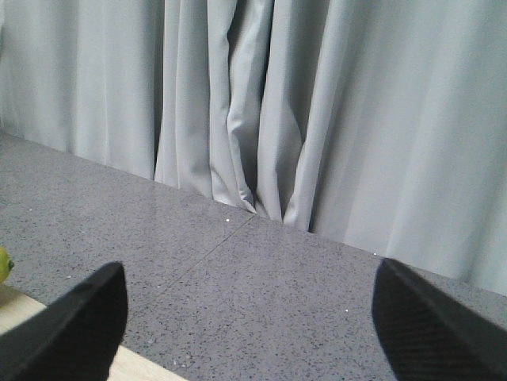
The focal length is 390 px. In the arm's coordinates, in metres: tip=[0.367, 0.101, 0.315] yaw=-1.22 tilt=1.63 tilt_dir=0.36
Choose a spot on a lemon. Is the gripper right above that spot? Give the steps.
Lemon: at (5, 263)
Spot straight below the gripper: below the picture
Error right in the picture ~ -0.200 m
Error up in the picture ~ 0.192 m
Picture right, in the arm's axes = (cos(yaw), sin(yaw)) = (cos(-1.22), sin(-1.22)) = (0.344, -0.939)
Picture up, in the arm's axes = (-sin(yaw), cos(yaw)) = (0.939, 0.344)
Move = error right * picture right + error up * picture up = -0.200 * (0.344, -0.939) + 0.192 * (0.939, 0.344) = (0.111, 0.254) m
Goal = tip + move = (0.367, 0.101) + (0.111, 0.254) = (0.478, 0.355) m
Distance to move = sqrt(0.111**2 + 0.254**2) = 0.277 m
Lined up (within 0.02 m)? 0.277 >= 0.02, so no
